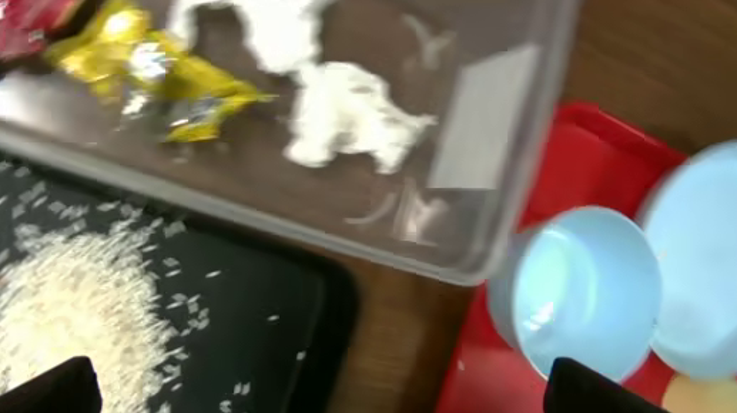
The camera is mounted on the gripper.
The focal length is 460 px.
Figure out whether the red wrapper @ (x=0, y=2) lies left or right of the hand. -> left
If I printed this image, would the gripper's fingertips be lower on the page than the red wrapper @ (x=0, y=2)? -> yes
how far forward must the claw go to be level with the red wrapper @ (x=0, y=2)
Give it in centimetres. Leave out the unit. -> 17.3
